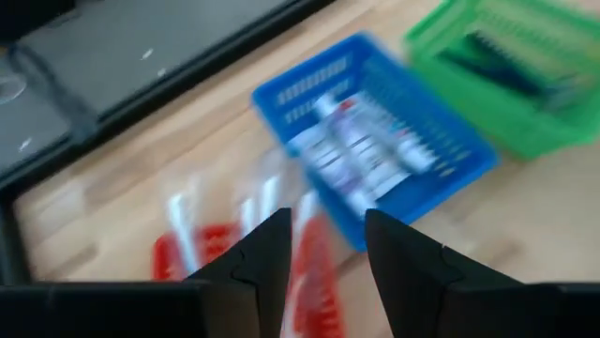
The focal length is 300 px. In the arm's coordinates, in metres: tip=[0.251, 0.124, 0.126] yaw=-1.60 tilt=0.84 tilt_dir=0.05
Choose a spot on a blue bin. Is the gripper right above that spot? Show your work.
Blue bin: pixel (352, 69)
Where the gripper would land: (332, 269)
Error right in the picture ≈ 0.027 m
Error up in the picture ≈ 0.178 m
Picture right, in the arm's axes = (cos(yaw), sin(yaw)) = (cos(-1.60), sin(-1.60)) = (-0.029, -1.000)
Picture up, in the arm's axes = (-sin(yaw), cos(yaw)) = (1.000, -0.029)
Move = error right × picture right + error up × picture up = 0.027 × (-0.029, -1.000) + 0.178 × (1.000, -0.029) = (0.177, -0.032) m
Target = tip + move = (0.251, 0.124) + (0.177, -0.032) = (0.428, 0.092) m
Distance to move = √(0.177² + (-0.032)²) = 0.180 m
Lined up (within 0.02 m)? 0.180 ≥ 0.02, so no
